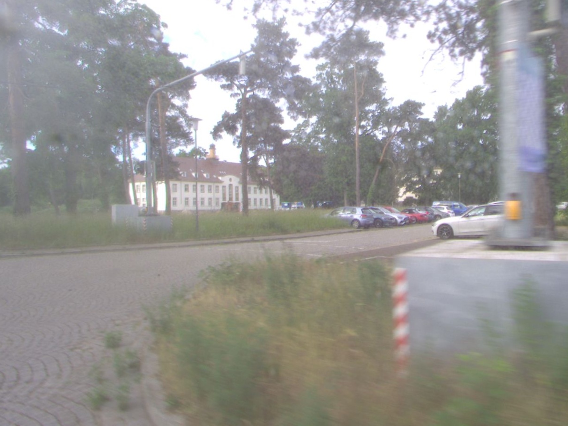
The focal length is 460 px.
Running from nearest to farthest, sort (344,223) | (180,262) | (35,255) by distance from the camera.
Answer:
(180,262), (35,255), (344,223)

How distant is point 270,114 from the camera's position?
1424 inches

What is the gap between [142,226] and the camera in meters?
20.6

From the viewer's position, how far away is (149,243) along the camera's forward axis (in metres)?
20.1

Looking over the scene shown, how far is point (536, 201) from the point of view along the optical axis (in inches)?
123

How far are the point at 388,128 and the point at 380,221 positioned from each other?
49.2m

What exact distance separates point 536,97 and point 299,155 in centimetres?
2935

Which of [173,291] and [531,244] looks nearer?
[531,244]

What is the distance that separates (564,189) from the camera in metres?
5.70

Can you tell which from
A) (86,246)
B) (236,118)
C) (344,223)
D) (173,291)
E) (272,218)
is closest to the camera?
(173,291)

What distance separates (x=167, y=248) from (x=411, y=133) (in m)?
64.9

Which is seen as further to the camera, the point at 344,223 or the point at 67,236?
the point at 344,223

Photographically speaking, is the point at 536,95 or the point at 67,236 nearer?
the point at 536,95

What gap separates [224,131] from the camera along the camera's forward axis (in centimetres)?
3869

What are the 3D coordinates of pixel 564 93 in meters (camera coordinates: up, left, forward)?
(1.49, -3.61, 5.51)

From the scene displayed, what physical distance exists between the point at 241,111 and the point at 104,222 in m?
18.7

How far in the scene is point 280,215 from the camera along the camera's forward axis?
84.7ft

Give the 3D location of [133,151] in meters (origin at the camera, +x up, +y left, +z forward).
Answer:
(8.81, 21.86, 70.84)

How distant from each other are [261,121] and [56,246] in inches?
709

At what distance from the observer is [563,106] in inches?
214

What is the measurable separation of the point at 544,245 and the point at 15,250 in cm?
1953

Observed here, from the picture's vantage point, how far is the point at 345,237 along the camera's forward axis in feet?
73.4

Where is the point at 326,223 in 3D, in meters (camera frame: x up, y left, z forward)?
(-0.64, -2.70, 28.49)
